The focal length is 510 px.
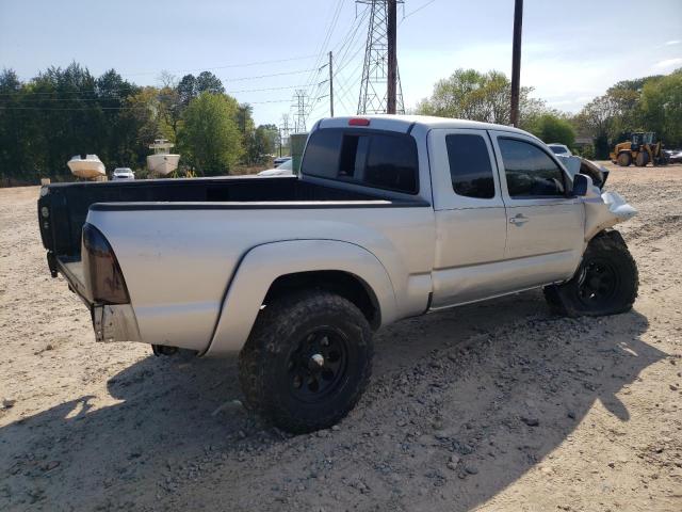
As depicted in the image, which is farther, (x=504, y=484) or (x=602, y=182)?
(x=602, y=182)

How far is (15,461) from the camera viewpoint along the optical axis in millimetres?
3008

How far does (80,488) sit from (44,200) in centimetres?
212

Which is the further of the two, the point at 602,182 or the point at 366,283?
the point at 602,182

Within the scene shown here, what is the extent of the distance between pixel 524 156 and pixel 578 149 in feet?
198

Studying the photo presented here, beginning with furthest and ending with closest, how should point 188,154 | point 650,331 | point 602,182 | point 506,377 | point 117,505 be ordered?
point 188,154 → point 602,182 → point 650,331 → point 506,377 → point 117,505

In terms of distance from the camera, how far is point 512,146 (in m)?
4.33

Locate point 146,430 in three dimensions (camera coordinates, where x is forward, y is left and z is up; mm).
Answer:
(3332, 1267, -1135)

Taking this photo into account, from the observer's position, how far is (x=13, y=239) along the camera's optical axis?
1087 centimetres

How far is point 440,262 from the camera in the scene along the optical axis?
374 cm

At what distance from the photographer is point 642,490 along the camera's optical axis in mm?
2711

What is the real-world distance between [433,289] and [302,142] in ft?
33.7

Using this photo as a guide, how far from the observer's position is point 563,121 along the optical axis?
179 ft

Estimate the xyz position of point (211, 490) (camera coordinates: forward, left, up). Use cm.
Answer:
(273, 69, -125)

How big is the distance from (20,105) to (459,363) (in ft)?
231

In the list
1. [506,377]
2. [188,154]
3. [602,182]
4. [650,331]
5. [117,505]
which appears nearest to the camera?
[117,505]

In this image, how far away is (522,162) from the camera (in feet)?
14.4

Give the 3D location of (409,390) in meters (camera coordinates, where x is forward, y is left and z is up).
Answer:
(3.76, -0.51, -0.99)

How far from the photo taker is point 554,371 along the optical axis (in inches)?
158

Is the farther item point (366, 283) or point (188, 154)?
point (188, 154)

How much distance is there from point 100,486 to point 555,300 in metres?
4.22

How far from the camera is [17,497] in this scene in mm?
2697

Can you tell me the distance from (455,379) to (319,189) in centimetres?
204
